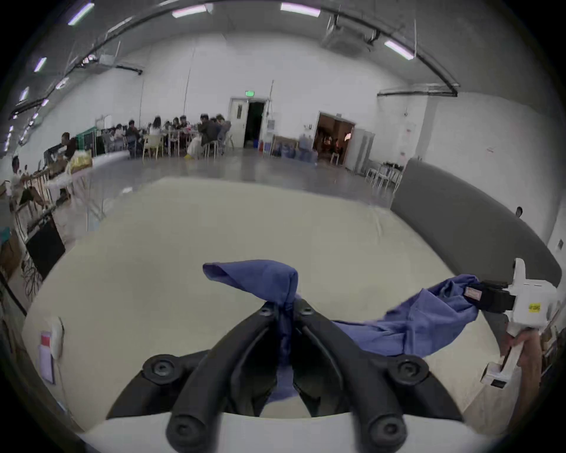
(1) What depth does the camera see pixel (x=205, y=338) at? Roughly is fine.
Solution: That's 0.3 metres.
(2) Which one is closer up, pixel (x=238, y=162) or pixel (x=338, y=111)?
Solution: Pixel (x=238, y=162) sits closer.
(3) If I'm looking through this camera, how far away is pixel (x=329, y=181)? Roughly is fine.
Solution: It's about 4.1 metres away.
